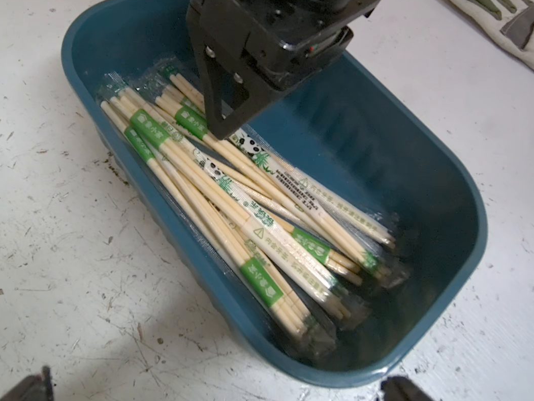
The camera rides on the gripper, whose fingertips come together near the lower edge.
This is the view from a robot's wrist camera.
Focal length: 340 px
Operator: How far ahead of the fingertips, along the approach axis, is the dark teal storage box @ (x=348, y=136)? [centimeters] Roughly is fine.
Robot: 19 centimeters
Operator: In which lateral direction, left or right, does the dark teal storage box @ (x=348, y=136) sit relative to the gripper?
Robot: right
